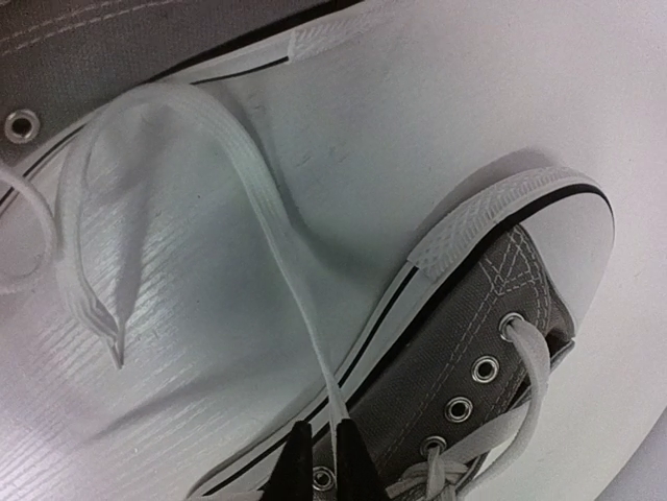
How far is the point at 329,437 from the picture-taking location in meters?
0.111

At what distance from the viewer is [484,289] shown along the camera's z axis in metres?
0.107

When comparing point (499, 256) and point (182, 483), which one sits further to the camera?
point (182, 483)

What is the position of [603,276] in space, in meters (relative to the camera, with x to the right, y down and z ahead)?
(0.183, 0.016, 0.188)

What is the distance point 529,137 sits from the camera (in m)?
0.145

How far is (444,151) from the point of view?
13.3cm

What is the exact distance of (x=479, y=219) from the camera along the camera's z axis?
119 millimetres

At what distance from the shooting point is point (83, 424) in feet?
0.369

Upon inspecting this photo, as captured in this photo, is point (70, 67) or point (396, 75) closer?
point (70, 67)

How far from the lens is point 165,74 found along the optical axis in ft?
0.245

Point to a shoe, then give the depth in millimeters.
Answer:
(490, 344), 105 millimeters

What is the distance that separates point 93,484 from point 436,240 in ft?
0.613

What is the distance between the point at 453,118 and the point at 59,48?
13.3cm

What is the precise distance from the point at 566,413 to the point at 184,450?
25.8cm

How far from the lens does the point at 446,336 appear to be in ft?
0.348

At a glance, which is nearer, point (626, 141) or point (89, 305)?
point (89, 305)

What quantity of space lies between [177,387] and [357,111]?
121 mm

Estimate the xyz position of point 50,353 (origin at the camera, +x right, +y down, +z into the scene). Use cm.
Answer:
(-10.3, 3.8, 10.4)
